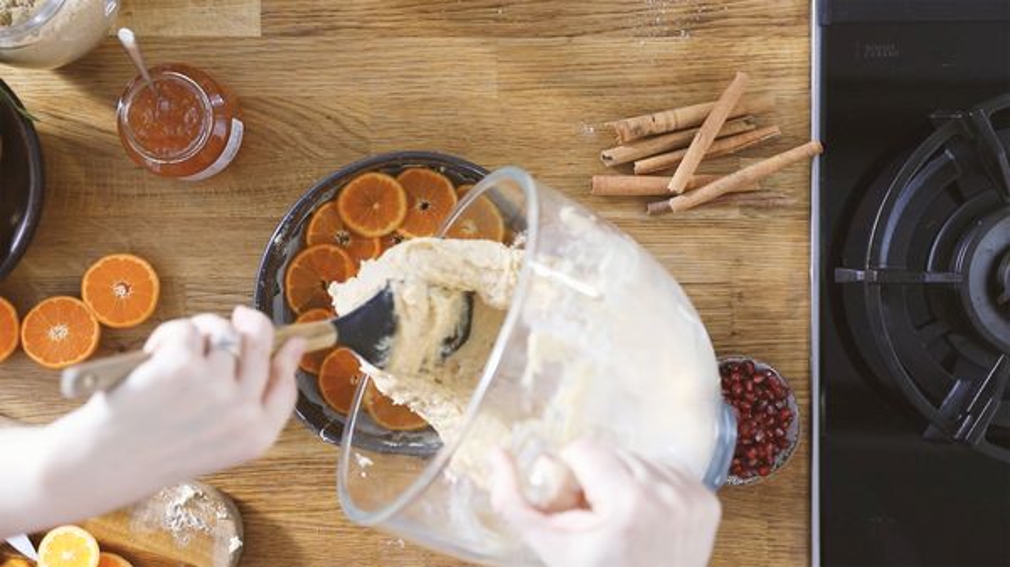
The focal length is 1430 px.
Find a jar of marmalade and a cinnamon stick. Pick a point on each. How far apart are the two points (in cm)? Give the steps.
Jar of marmalade: pixel (180, 123), depth ≈ 105.9 cm
Cinnamon stick: pixel (738, 179), depth ≈ 106.2 cm
Gap across the image ≈ 41.4 cm
Depth gap = 106.2 - 105.9 = 0.3 cm
Straight-line distance = sqrt(gap across the image^2 + depth gap^2) = sqrt(41.4^2 + 0.3^2) = 41.4 cm
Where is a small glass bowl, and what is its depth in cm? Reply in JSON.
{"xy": [788, 431], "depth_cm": 104.3}
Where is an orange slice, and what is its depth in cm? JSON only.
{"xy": [59, 332], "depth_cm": 107.7}
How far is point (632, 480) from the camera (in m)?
0.83
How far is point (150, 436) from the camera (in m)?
0.79
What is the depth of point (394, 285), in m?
0.92
